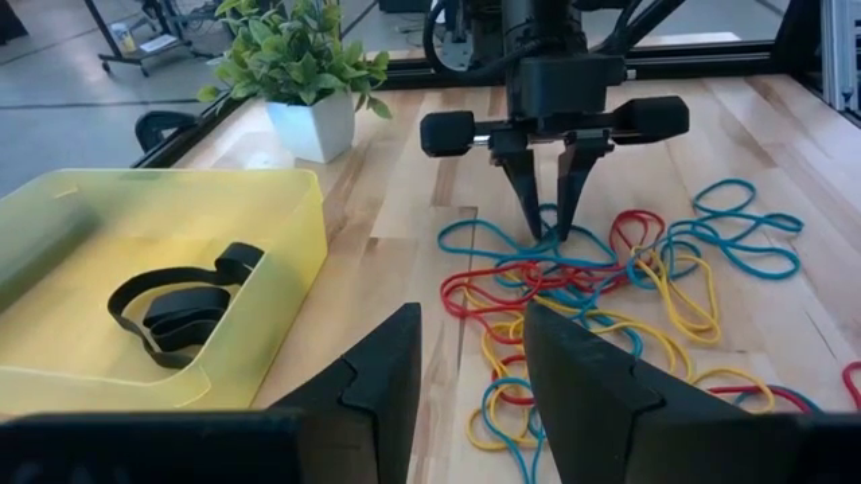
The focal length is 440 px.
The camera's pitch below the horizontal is 40°.
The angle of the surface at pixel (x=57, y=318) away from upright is 89°.
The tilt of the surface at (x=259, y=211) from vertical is 2°.
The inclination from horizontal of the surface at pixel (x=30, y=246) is 90°.
